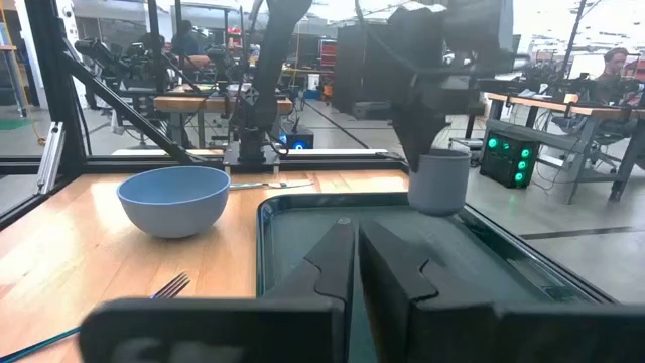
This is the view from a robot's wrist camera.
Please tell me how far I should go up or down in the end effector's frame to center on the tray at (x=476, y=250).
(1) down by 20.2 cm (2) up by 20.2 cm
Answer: 1
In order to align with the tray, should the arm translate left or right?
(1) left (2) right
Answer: 2
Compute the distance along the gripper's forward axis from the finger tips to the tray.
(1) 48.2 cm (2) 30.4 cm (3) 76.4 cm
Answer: 2
